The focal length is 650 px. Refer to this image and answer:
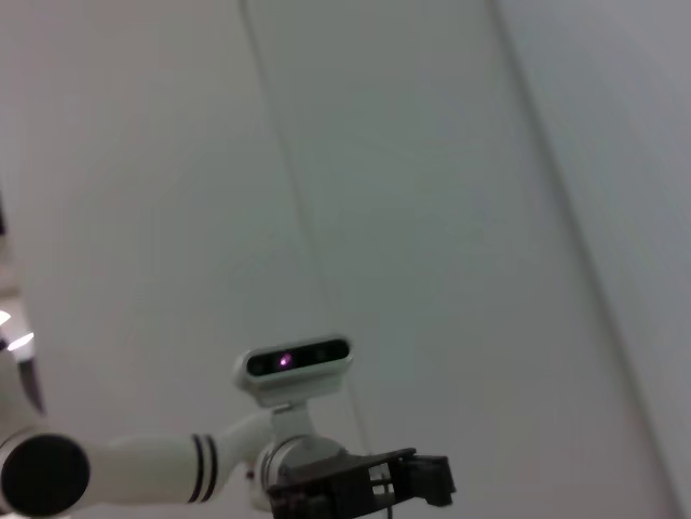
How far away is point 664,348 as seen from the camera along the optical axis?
0.772 meters

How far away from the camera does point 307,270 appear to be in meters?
0.816

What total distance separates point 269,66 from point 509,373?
0.512 metres

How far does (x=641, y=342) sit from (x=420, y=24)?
1.711 feet

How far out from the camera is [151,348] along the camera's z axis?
0.764m

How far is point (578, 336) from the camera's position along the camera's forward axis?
85.8 cm

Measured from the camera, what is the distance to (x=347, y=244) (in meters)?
0.835

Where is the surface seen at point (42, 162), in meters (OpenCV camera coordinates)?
(-0.377, -0.121, 0.802)

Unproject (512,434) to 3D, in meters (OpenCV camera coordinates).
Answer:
(0.197, 0.213, 0.814)

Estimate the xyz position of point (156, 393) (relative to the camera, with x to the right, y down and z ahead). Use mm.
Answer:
(-225, 150, 753)

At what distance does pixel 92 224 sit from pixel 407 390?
0.432 metres

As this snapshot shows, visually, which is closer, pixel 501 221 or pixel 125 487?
pixel 125 487

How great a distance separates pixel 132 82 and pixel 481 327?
1.792 feet

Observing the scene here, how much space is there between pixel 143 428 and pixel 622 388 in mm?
593

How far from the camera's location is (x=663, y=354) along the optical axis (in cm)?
77.6

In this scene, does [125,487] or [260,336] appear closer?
[125,487]

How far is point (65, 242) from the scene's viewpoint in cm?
78.1

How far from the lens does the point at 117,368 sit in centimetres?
75.3

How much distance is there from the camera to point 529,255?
0.875 m

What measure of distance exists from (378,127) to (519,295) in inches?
11.55

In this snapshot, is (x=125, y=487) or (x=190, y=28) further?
(x=190, y=28)
